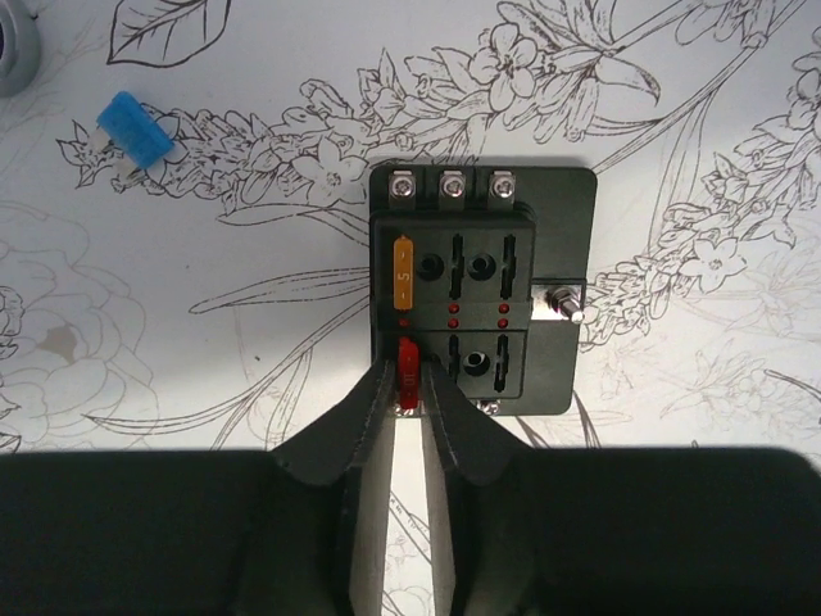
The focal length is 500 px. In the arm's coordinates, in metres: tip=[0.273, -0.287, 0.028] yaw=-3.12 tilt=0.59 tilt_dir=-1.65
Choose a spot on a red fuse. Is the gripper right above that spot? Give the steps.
Red fuse: pixel (408, 352)
Where the gripper would land: (390, 370)
Offset right in the image ~ 0.005 m
Offset up in the image ~ 0.005 m
Image right, in the arm's axes = (cos(yaw), sin(yaw)) = (cos(-3.12), sin(-3.12)) = (-1.000, -0.022)
Image up, in the arm's axes = (-sin(yaw), cos(yaw)) = (0.022, -1.000)
Move = offset right * image right + offset up * image up = 0.005 * (-1.000, -0.022) + 0.005 * (0.022, -1.000) = (-0.005, -0.005) m
Goal = tip + move = (0.273, -0.287) + (-0.005, -0.005) = (0.268, -0.292) m
Distance to move = sqrt((-0.005)**2 + (-0.005)**2) = 0.007 m
Lined up (within 0.02 m)? 0.007 < 0.02, so yes
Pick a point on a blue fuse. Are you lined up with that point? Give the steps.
Blue fuse: pixel (126, 125)
Where the gripper would land: (390, 370)
Offset right in the image ~ -0.076 m
Offset up in the image ~ 0.070 m
Image right, in the arm's axes = (cos(yaw), sin(yaw)) = (cos(-3.12), sin(-3.12)) = (-1.000, -0.022)
Image up, in the arm's axes = (-sin(yaw), cos(yaw)) = (0.022, -1.000)
Move = offset right * image right + offset up * image up = -0.076 * (-1.000, -0.022) + 0.070 * (0.022, -1.000) = (0.078, -0.068) m
Goal = tip + move = (0.273, -0.287) + (0.078, -0.068) = (0.351, -0.355) m
Distance to move = sqrt(0.078**2 + (-0.068)**2) = 0.103 m
Lined up (within 0.02 m)? 0.103 >= 0.02, so no
